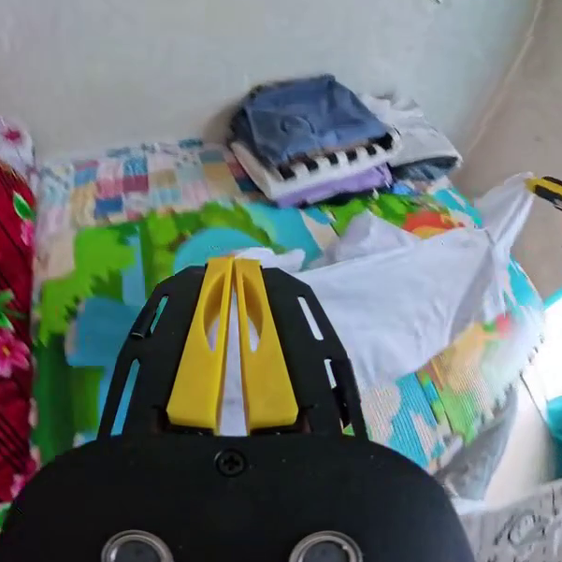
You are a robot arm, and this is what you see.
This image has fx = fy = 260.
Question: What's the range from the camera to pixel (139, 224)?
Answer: 0.489 m

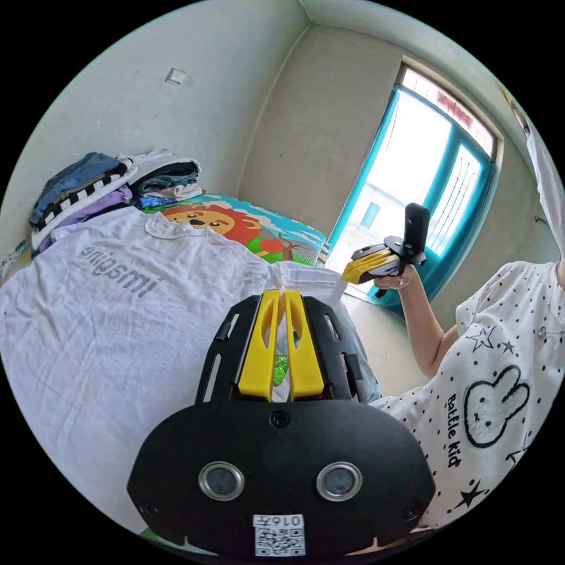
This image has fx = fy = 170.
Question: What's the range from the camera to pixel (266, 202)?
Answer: 1.415 m

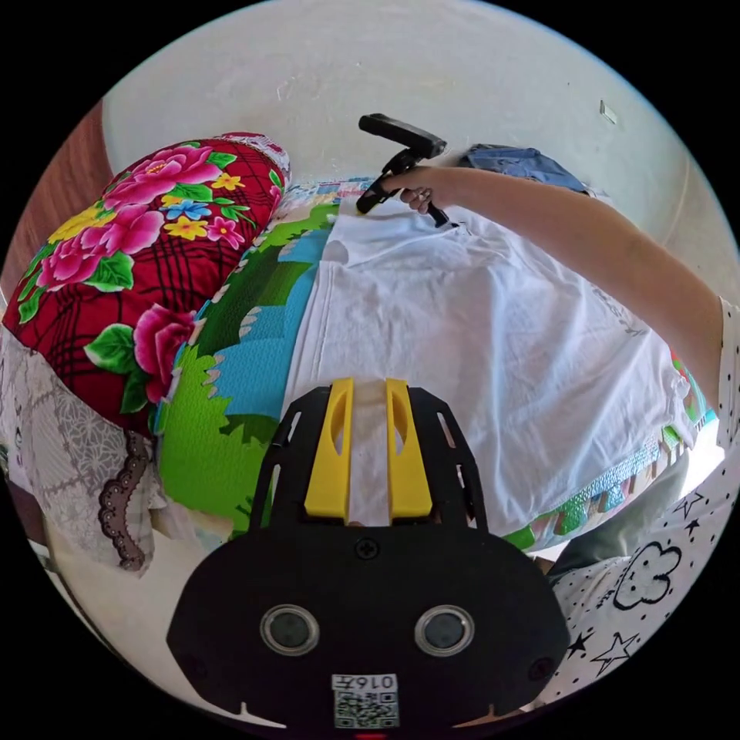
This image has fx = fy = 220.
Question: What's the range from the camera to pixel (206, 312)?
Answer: 0.229 m

